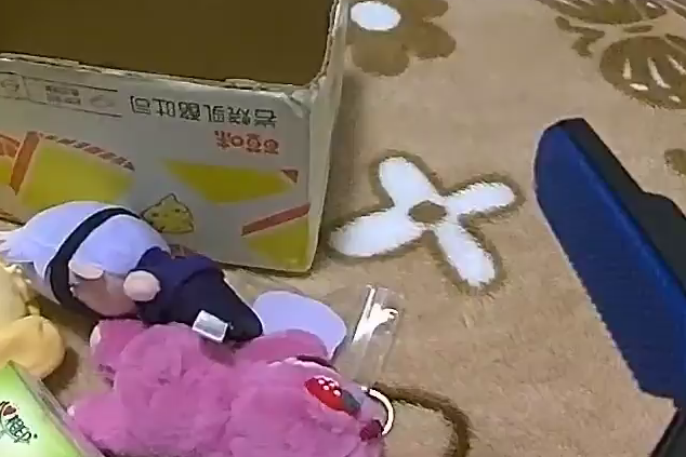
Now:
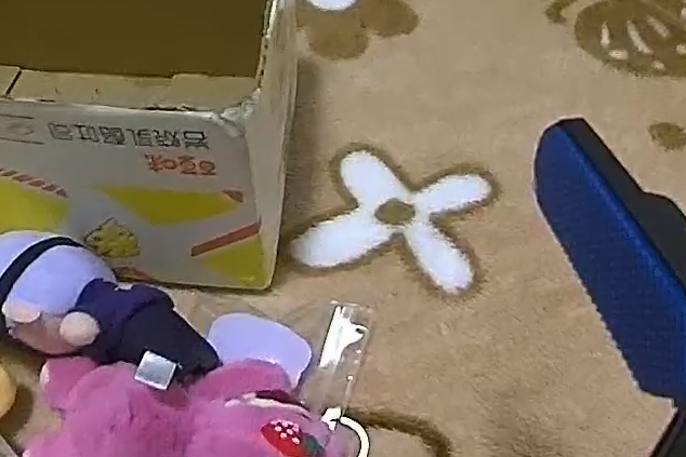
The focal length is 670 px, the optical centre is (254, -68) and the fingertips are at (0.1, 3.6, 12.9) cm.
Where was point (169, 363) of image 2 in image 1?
[221, 323]
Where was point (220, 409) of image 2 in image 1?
[265, 369]
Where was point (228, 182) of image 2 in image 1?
[288, 161]
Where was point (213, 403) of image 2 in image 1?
[258, 364]
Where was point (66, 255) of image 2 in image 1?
[127, 224]
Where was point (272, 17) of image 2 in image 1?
[335, 19]
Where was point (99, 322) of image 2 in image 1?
[159, 281]
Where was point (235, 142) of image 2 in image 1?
[300, 122]
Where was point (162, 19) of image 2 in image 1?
[222, 24]
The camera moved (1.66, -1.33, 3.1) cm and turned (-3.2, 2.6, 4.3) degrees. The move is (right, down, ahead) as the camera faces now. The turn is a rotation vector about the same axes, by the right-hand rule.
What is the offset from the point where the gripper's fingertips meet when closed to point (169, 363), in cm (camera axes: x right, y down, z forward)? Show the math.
Same point in image 1: (221, 323)
Lens distortion: too large to triangulate
Estimated depth ≈ 18.8 cm
Right of the camera ≈ -2.8 cm
Down from the camera ≈ 14.4 cm
From the fingertips = (right, down, depth) - fingertips = (-2.8, 14.4, 18.8) - (0.1, 3.6, 12.9) = (-2.9, 10.8, 5.9) cm
Would closing now pinch that exact spot? no
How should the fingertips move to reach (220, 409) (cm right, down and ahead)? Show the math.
Same point in image 1: (265, 369)
Lens distortion: too large to triangulate
Estimated depth ≈ 17.6 cm
Right of the camera ≈ -1.1 cm
Down from the camera ≈ 15.5 cm
From the fingertips = (right, down, depth) - fingertips = (-1.1, 15.5, 17.6) - (0.1, 3.6, 12.9) = (-1.2, 11.9, 4.7) cm
Would closing now pinch that exact spot? no
